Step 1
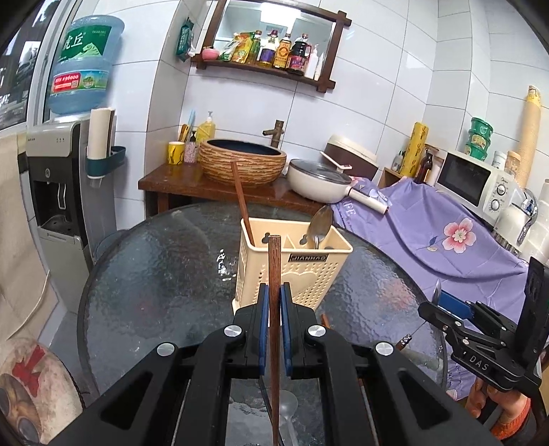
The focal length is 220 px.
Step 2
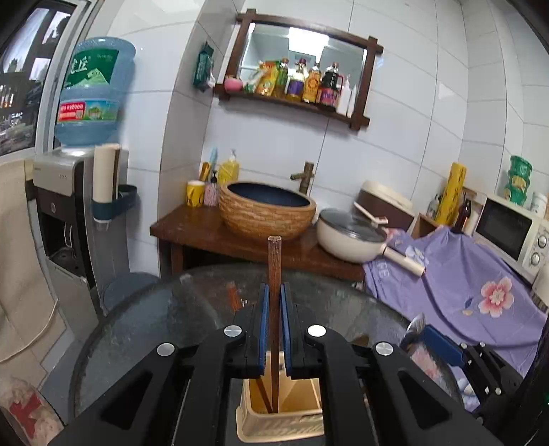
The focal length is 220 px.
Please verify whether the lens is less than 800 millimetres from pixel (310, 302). yes
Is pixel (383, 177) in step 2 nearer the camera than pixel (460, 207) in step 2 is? no
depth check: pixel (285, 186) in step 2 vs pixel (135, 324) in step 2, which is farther Comparing pixel (135, 324) in step 2 and pixel (285, 186) in step 2, the more distant object is pixel (285, 186) in step 2.
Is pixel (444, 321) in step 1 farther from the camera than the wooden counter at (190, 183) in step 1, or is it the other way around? Between the wooden counter at (190, 183) in step 1 and pixel (444, 321) in step 1, the one that lies farther from the camera is the wooden counter at (190, 183) in step 1.
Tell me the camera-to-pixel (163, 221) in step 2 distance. The estimated depth of pixel (163, 221) in step 2 from the camera is 755 millimetres.
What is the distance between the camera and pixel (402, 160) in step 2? The camera is separated from pixel (402, 160) in step 2 by 1021 millimetres.
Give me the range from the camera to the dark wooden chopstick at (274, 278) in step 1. The dark wooden chopstick at (274, 278) in step 1 is at a depth of 119 millimetres.
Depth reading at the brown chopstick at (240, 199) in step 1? Looking through the camera, the brown chopstick at (240, 199) in step 1 is about 273 millimetres away.
